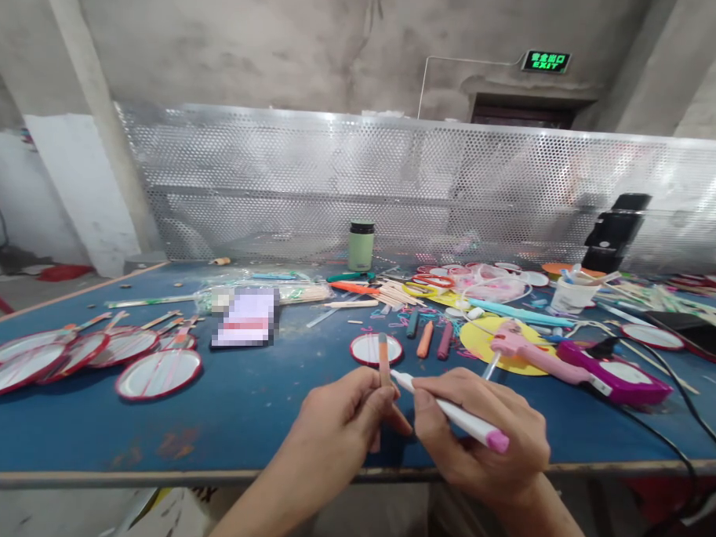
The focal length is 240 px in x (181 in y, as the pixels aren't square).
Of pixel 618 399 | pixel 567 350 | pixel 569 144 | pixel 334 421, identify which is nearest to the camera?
pixel 334 421

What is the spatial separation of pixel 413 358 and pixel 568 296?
37.9 cm

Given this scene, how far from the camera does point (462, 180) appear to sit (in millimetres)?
674

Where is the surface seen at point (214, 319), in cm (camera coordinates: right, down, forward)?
(-23.5, 11.0, 41.7)

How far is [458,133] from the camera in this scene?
0.588m

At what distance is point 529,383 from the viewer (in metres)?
0.286

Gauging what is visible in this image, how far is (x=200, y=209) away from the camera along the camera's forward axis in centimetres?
69.8

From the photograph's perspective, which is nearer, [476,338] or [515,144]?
[476,338]

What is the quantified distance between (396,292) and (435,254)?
0.434 meters

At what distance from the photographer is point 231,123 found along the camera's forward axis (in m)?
0.568

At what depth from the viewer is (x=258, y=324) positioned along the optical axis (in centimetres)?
39.0

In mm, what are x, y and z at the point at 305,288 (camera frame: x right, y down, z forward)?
(-107, 55, 511)

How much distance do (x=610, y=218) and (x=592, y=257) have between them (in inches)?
5.97

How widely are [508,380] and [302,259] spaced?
2.139 feet

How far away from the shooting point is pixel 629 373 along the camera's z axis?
0.270 metres

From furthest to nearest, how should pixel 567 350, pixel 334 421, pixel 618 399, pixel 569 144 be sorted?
pixel 569 144
pixel 567 350
pixel 618 399
pixel 334 421

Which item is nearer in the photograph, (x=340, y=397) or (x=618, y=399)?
(x=340, y=397)

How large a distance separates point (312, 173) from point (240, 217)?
264mm

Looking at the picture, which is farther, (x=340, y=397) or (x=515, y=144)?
(x=515, y=144)

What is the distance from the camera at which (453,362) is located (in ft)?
1.070

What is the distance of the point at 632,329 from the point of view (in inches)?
16.10

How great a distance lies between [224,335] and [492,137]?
0.813 metres

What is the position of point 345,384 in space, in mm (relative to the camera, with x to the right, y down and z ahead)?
(-10, 130, 208)
